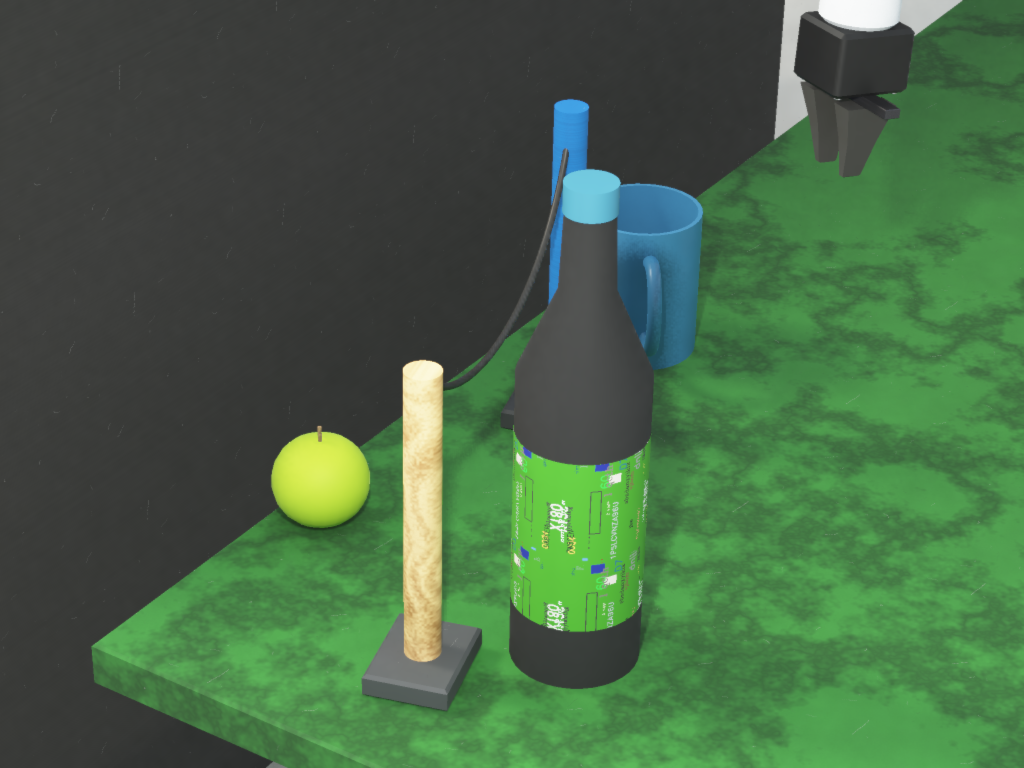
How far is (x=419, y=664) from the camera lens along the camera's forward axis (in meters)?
1.422

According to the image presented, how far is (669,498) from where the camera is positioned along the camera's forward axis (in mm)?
1605

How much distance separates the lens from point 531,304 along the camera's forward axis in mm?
2520

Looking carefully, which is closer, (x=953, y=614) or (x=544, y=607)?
(x=544, y=607)

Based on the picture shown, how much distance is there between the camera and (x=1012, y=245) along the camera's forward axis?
6.313 feet

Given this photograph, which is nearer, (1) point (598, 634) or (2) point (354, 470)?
(1) point (598, 634)

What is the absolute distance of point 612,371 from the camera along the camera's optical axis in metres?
1.337

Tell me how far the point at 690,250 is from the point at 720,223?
0.237 meters

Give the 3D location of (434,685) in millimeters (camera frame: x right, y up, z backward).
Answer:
(-43, -169, -1405)

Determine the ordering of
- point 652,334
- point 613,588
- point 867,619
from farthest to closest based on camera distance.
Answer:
1. point 652,334
2. point 867,619
3. point 613,588

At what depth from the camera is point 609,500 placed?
1.369 metres

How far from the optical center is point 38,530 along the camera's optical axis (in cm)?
193.4

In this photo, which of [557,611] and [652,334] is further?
[652,334]

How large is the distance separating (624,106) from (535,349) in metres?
1.253

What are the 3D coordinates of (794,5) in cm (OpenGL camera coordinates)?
(45.2, 60.6, -401.8)

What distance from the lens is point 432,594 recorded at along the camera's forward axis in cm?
140.3

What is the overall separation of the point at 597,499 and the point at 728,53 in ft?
4.773

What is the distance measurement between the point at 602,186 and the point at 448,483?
0.362 m

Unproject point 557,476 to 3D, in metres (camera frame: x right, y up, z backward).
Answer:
(0.025, -0.050, -1.361)

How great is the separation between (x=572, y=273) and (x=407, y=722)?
0.898 ft

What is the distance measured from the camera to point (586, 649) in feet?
4.646

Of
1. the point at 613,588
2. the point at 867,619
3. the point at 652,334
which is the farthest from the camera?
the point at 652,334

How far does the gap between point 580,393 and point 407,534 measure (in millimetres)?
132
